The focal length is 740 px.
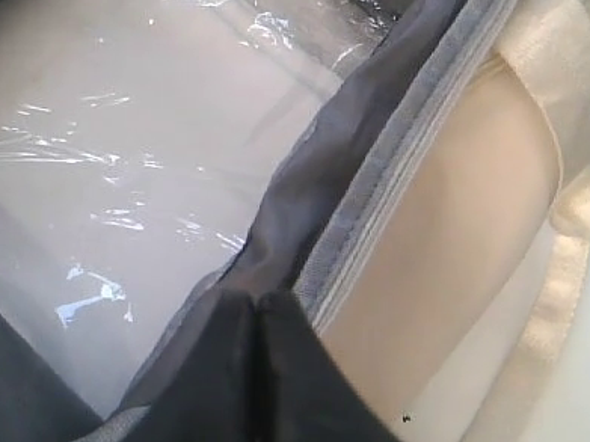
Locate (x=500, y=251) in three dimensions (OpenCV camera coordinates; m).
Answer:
(0.084, 0.012, 0.315)

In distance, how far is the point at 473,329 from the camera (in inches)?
13.96

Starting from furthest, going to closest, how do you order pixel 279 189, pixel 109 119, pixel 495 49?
pixel 109 119
pixel 495 49
pixel 279 189

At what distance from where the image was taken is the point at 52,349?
282 mm

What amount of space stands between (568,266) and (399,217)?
11.6 centimetres

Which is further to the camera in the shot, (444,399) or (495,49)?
(444,399)

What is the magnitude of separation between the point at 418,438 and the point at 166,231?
138 mm

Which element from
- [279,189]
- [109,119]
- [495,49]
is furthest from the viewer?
[109,119]

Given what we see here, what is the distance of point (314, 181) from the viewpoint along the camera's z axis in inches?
9.24

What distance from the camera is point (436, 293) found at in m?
0.31

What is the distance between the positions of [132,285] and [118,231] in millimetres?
23

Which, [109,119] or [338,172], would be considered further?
[109,119]

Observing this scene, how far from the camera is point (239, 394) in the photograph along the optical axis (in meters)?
0.09

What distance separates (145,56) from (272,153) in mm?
74

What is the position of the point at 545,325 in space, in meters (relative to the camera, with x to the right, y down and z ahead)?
(0.114, 0.047, 0.358)

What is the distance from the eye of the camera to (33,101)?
0.31m

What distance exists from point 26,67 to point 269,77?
110 millimetres

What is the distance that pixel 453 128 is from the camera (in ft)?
0.96

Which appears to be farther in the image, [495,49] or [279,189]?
[495,49]

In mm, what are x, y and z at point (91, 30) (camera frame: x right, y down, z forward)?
(-94, -87, 331)

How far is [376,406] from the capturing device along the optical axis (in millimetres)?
309

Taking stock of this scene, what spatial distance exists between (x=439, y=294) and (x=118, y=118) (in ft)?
0.51

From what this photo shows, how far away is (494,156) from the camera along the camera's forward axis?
29.8cm
